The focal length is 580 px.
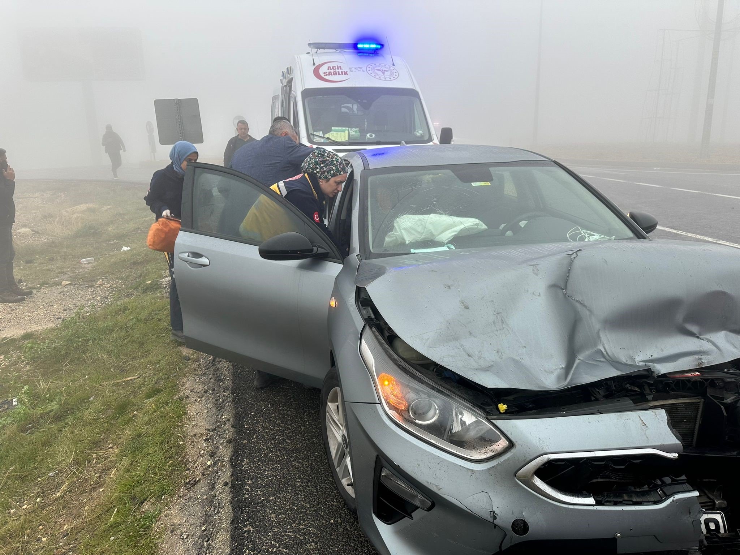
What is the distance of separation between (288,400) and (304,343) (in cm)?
83

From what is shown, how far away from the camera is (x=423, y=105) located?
8891mm

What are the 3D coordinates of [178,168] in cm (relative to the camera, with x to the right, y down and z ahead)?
(-169, -96, 511)

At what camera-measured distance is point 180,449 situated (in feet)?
10.6

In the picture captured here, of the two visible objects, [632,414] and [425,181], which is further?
[425,181]

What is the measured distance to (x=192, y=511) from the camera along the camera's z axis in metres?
2.69

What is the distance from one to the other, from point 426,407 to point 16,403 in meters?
3.86

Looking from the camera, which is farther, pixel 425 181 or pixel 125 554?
pixel 425 181

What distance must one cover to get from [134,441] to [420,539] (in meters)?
2.22

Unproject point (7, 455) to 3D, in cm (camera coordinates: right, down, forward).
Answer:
(-222, 109, 356)

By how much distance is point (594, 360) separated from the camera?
1816mm

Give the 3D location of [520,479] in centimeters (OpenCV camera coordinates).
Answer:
(43, 58, 165)

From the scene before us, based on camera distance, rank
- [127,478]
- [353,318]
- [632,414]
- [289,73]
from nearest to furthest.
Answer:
1. [632,414]
2. [353,318]
3. [127,478]
4. [289,73]

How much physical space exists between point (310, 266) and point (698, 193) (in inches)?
427

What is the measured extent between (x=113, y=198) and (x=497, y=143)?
131 ft

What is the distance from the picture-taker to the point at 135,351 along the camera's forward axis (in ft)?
16.6

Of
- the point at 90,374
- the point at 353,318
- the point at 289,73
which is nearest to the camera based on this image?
the point at 353,318

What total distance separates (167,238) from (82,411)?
1359 millimetres

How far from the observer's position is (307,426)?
337 cm

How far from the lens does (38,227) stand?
43.8ft

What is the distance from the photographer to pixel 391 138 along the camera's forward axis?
8.41 meters

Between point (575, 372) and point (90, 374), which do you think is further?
point (90, 374)

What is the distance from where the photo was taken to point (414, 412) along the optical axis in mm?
1862
